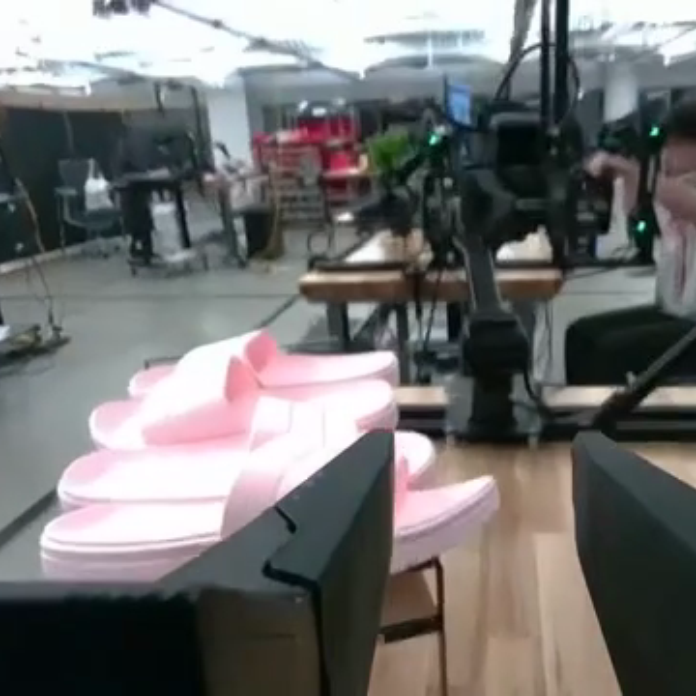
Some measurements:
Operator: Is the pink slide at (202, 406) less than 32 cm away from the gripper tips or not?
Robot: No.
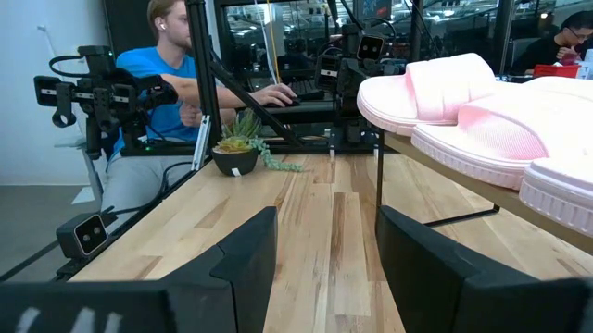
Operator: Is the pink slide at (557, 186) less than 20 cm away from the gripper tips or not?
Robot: Yes.
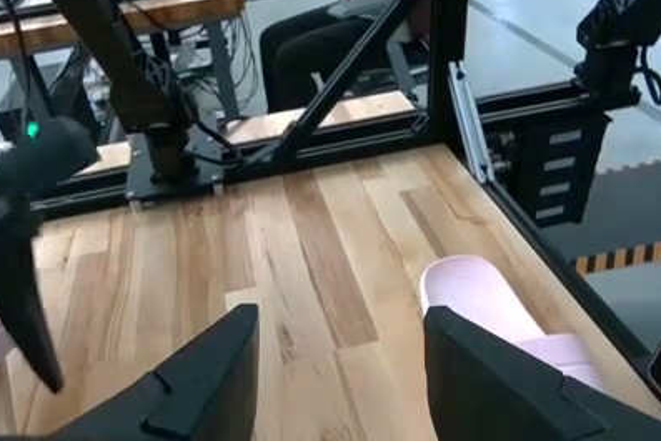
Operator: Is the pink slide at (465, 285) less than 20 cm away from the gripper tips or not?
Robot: No.
